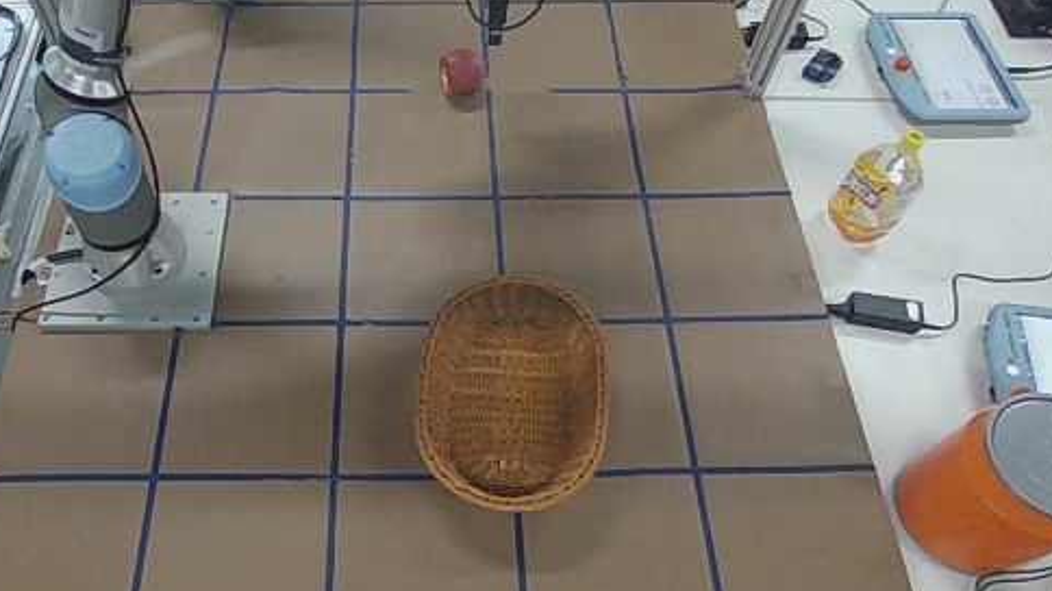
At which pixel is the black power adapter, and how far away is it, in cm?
(903, 316), 125.3 cm
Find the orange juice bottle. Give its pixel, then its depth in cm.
(879, 183), 124.0 cm
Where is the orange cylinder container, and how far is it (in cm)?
(1005, 483), 91.9 cm
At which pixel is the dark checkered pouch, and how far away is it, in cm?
(822, 66), 151.7 cm
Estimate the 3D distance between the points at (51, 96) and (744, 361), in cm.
102.4
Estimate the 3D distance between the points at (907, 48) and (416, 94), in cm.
95.0
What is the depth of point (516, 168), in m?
1.327
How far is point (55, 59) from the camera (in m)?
1.065
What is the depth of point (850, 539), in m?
1.012
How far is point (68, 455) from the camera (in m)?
1.080
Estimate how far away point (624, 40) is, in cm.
148.1
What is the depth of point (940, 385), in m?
1.211
